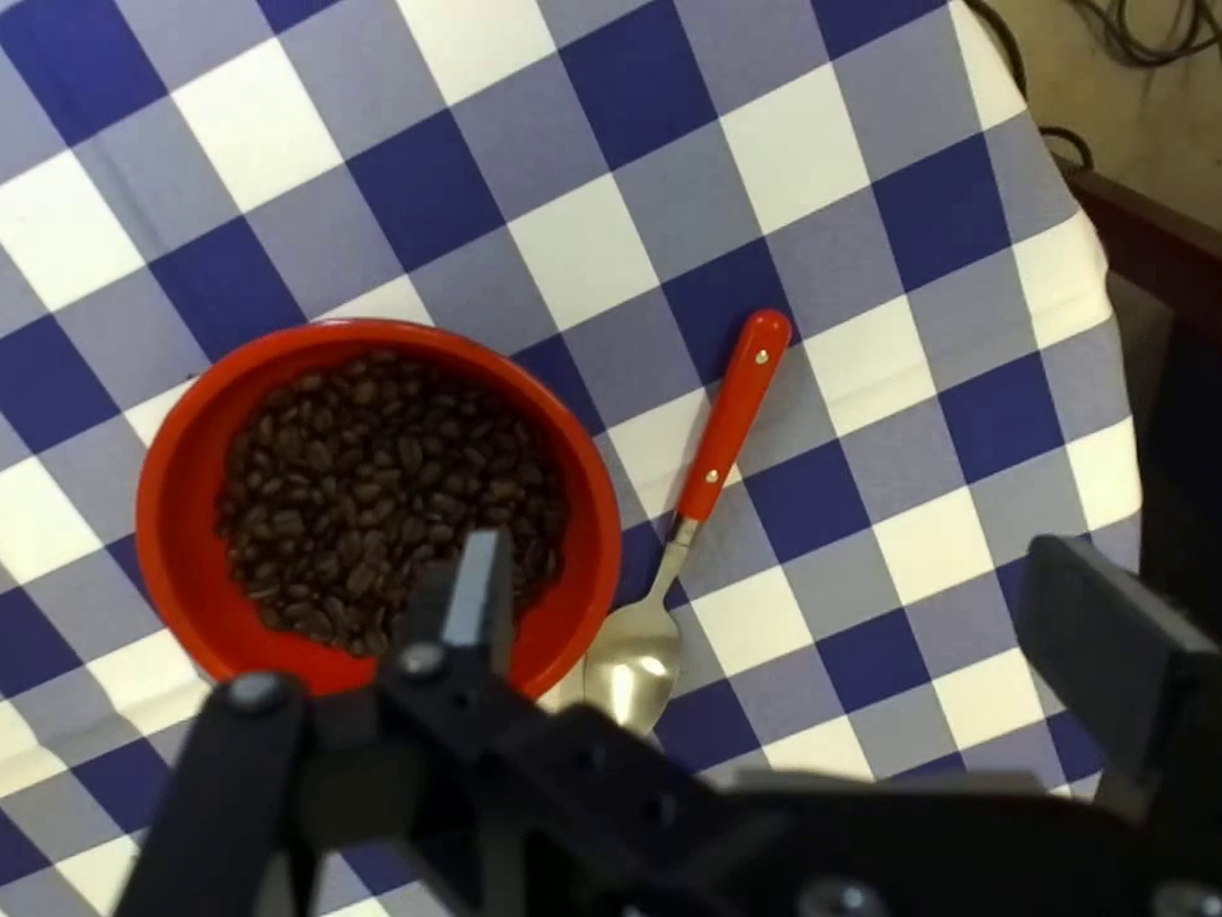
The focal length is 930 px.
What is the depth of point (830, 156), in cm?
33.3
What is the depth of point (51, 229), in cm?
33.1
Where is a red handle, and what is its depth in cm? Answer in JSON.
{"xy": [764, 339], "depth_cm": 34.9}
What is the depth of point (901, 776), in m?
0.446
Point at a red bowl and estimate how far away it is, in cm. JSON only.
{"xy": [204, 606], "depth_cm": 34.1}
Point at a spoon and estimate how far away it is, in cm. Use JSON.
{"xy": [633, 657], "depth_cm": 39.4}
